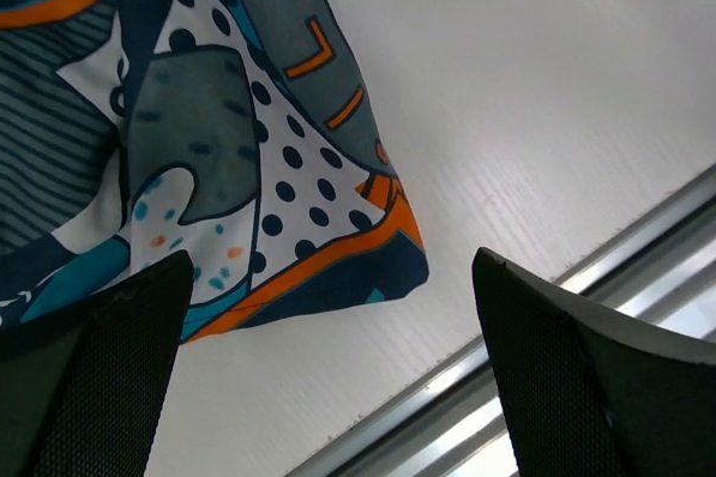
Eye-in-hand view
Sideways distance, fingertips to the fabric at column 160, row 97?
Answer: 6.3 centimetres left.
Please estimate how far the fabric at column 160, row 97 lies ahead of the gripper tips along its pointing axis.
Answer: 5.8 centimetres.
